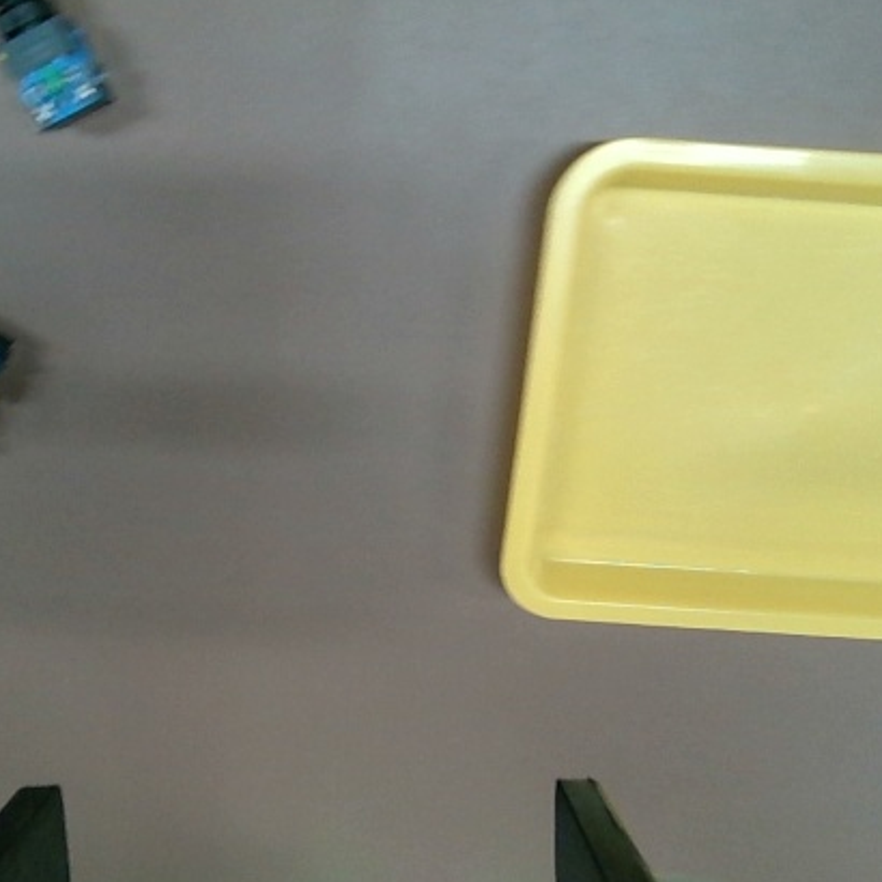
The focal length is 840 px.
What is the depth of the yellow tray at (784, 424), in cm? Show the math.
Real size ≈ 26.5 cm
Edges: (773, 632), (802, 151)
Size in pixels = √((802 - 773)² + (632 - 151)²) = 482 px
Distance from the camera = focal length × real size / size in pixels = 840 × 26.5 / 482 = 46.2 cm
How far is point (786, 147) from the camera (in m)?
0.41
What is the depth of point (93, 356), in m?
0.46
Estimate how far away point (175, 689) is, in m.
0.55
